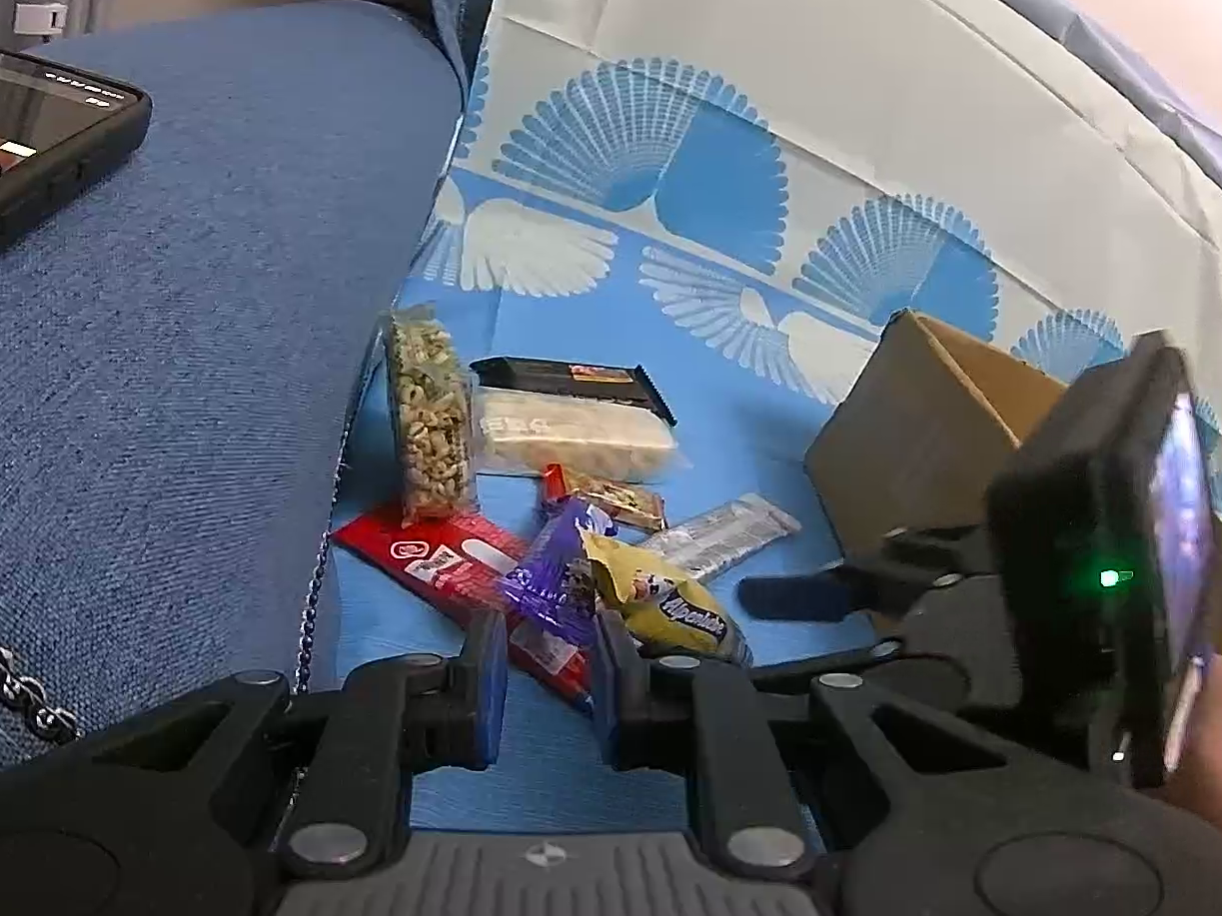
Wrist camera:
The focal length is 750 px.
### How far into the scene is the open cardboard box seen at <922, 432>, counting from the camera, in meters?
Approximately 0.379 m.

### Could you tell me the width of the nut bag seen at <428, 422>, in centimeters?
Approximately 2.9 cm.

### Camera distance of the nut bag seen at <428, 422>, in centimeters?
Approximately 27.8 cm.

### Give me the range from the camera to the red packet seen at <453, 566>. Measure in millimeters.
Approximately 297 mm.

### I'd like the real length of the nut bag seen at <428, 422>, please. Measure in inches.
Approximately 3.5 in.

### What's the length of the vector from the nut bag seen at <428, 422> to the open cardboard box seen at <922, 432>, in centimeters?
Approximately 27.2 cm.

